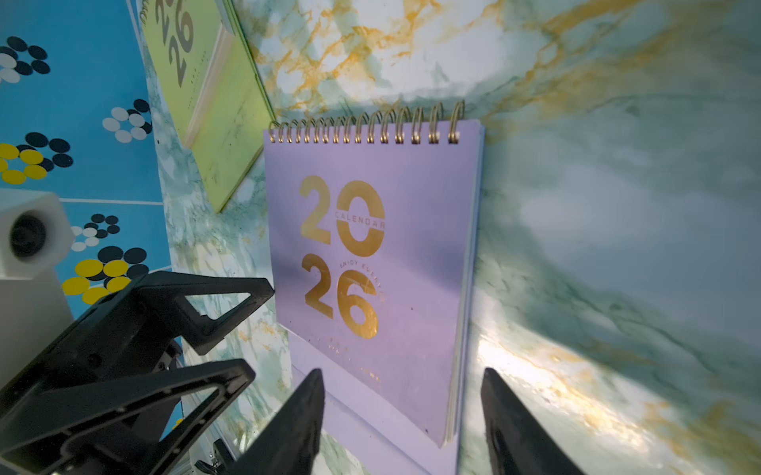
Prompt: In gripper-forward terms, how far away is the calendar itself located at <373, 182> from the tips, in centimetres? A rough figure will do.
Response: 6 cm.

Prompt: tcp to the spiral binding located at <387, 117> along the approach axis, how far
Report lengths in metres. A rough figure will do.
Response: 0.07 m.

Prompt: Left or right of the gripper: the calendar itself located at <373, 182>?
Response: Left.

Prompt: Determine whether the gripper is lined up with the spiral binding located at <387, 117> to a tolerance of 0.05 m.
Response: No.

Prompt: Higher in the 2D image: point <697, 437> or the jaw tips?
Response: The jaw tips.

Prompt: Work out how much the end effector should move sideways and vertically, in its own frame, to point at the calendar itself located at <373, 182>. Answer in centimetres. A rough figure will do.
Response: Left 1 cm; up 5 cm.

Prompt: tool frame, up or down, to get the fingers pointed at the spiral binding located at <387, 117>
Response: Up.

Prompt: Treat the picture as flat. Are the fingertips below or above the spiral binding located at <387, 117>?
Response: Below.

